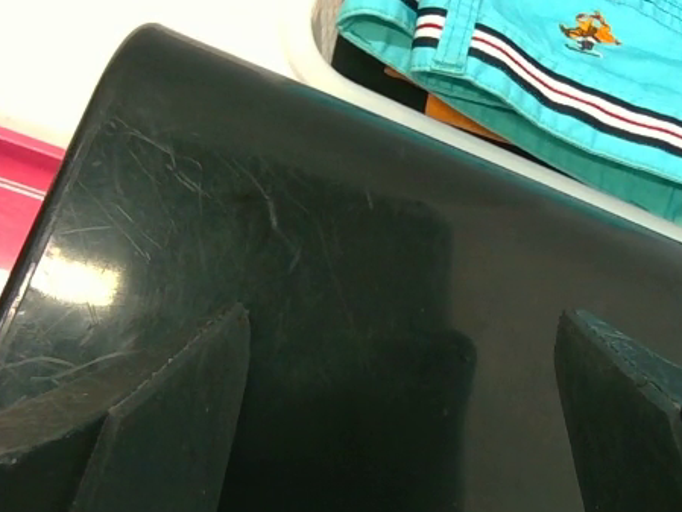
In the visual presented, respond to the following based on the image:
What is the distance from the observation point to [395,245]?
0.170 meters

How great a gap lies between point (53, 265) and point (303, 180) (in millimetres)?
59

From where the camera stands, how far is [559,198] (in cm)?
19.2

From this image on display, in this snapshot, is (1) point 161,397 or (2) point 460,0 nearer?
(1) point 161,397

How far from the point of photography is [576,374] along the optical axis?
12.8 cm

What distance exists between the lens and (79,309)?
15.0 centimetres

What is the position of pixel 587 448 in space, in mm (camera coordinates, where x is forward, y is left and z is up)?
(120, -46, -36)

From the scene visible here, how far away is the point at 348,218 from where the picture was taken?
0.551ft

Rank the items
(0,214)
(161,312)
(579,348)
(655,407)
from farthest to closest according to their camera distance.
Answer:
(0,214), (161,312), (579,348), (655,407)

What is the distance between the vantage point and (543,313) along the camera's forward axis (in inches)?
6.95

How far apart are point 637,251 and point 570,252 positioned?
0.082 feet

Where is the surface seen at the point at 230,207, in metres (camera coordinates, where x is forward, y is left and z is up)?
(0.161, 0.026, 0.012)

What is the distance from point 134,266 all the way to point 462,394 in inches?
3.34

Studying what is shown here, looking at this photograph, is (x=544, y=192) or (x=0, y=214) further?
(x=0, y=214)

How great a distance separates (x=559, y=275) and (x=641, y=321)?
29mm

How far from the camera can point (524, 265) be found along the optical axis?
0.178 meters

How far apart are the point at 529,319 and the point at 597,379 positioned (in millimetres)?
62

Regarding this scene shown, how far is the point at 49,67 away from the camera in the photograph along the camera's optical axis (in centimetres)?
33.8

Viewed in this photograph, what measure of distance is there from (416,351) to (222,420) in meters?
0.054

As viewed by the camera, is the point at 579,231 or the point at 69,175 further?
the point at 579,231

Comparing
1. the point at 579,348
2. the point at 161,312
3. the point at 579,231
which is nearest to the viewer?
the point at 579,348

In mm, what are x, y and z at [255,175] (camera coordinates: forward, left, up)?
(164, 20, 20)

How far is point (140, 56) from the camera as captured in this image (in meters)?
0.163
